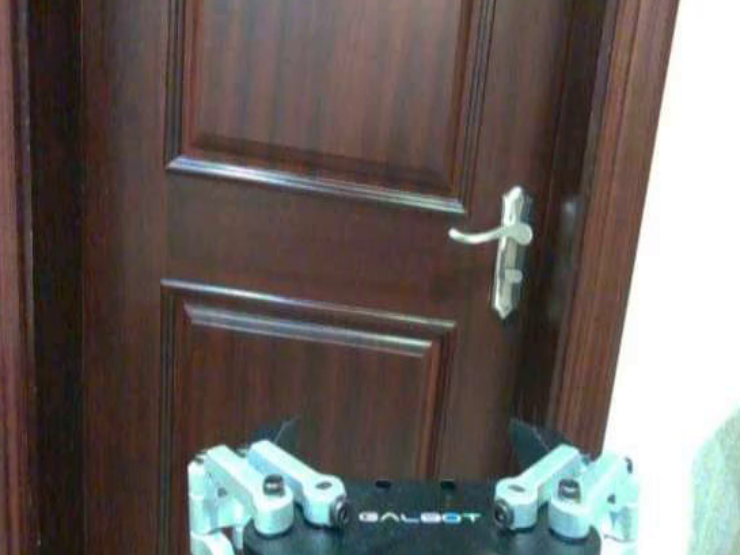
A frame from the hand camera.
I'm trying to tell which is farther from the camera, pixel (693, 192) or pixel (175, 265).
pixel (175, 265)
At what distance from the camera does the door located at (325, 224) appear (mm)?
665 millimetres
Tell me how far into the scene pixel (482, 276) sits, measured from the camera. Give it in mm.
671 millimetres
